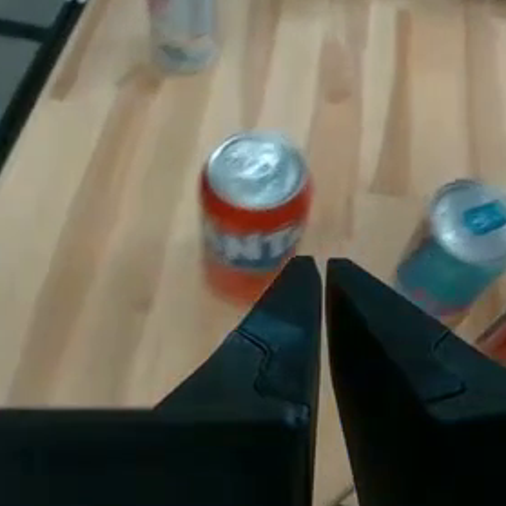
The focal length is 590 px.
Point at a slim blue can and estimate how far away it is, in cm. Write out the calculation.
Position in the image: (472, 238)
Endpoints: (420, 228), (504, 272)
Size in pixels = √((504 − 420)² + (272 − 228)²) = 95 px
Physical size ≈ 4.6 cm
Depth = focal length × physical size ÷ size in pixels = 590 × 4.6 ÷ 95 = 28.6 cm
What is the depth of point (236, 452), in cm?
3.4
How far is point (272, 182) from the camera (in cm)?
32.3
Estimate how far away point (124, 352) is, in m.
0.382
